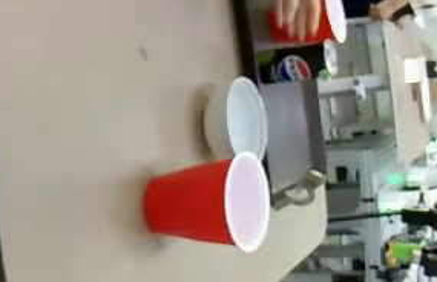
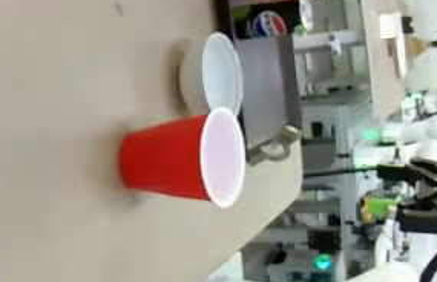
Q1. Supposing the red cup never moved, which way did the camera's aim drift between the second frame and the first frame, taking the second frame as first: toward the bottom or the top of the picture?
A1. the top

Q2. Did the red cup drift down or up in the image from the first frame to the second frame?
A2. up

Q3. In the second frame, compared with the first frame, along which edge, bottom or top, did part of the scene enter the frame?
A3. bottom

